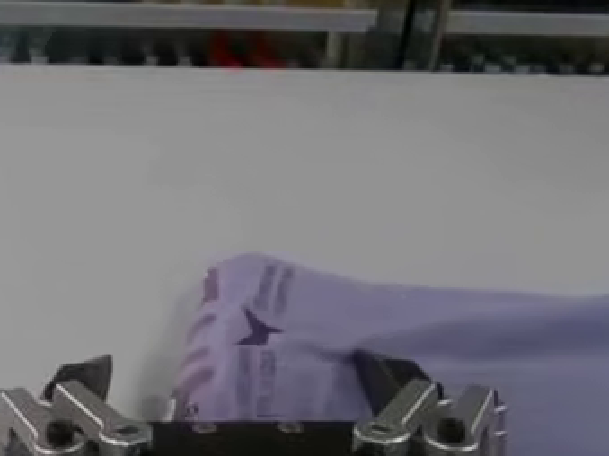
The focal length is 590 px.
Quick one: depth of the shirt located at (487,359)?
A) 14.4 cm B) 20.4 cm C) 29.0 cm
C)

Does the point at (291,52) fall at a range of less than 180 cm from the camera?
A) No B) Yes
B)

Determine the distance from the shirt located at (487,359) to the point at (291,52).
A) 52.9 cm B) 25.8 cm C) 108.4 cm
C)

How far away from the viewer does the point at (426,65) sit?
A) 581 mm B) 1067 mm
B)

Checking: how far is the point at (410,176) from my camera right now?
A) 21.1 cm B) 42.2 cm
B)

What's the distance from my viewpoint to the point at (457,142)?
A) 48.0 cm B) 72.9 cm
A)

